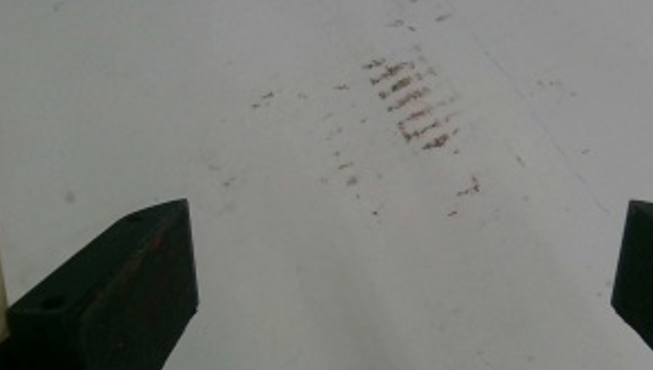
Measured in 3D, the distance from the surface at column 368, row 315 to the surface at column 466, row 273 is 2 inches.
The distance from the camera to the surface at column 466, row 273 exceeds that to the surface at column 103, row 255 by 7 inches.
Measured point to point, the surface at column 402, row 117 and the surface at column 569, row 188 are 4 inches apart.
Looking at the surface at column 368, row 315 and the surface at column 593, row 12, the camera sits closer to the surface at column 368, row 315.
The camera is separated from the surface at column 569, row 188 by 10 inches.
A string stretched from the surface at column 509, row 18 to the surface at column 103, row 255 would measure 12 inches.
